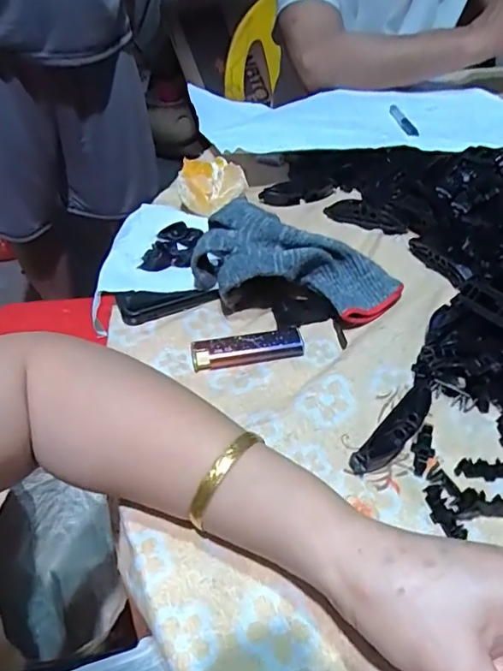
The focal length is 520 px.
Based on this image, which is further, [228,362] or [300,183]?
[300,183]

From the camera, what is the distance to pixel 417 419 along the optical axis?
319mm

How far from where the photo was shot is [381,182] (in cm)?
51.8

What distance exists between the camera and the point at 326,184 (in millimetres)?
535

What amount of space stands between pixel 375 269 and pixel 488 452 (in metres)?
0.160

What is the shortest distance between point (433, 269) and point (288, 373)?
177mm

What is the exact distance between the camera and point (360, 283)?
408 millimetres

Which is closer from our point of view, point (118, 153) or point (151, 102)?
point (118, 153)

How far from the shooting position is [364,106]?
722mm

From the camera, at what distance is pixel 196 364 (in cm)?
36.5

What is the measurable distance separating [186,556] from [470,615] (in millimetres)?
141

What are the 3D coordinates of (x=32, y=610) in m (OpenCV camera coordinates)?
(-0.282, 0.355, 0.670)

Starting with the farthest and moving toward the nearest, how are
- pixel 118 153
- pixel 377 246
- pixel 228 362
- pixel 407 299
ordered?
1. pixel 118 153
2. pixel 377 246
3. pixel 407 299
4. pixel 228 362

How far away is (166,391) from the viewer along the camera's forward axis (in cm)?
28.5

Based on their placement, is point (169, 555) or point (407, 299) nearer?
point (169, 555)

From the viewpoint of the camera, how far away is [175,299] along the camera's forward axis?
414mm

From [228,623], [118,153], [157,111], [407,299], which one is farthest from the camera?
[157,111]

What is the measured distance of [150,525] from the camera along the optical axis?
28.5 cm

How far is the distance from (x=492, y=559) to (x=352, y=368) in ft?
0.559

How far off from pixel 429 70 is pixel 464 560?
0.761 m

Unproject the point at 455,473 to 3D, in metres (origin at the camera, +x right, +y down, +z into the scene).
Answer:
(0.121, 0.082, 0.309)

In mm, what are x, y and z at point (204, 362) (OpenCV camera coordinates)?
(-33, 19, 365)

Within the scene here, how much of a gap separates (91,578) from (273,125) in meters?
0.592
